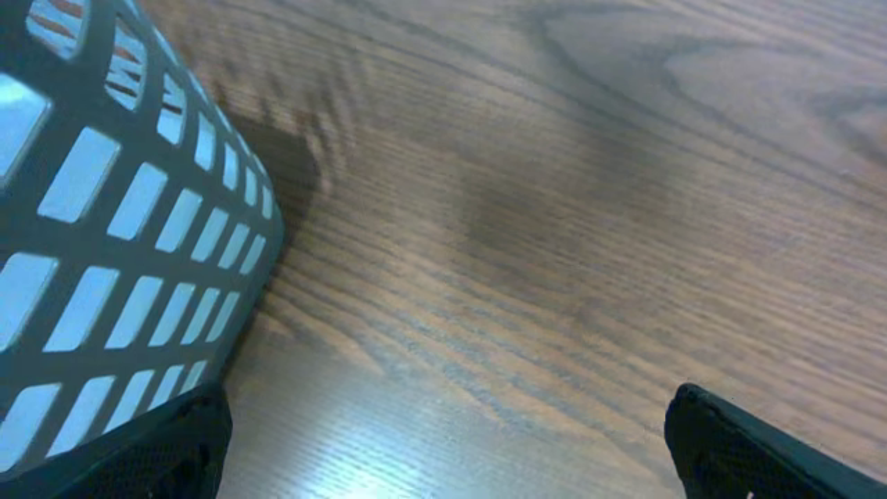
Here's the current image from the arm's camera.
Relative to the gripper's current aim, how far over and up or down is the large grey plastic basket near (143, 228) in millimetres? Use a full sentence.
You point straight at the large grey plastic basket after moving 96 mm left and 16 mm up.
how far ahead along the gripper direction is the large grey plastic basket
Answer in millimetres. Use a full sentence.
Ignoring sideways offset, the large grey plastic basket is ahead of the fingertips along the approach axis by 61 mm.
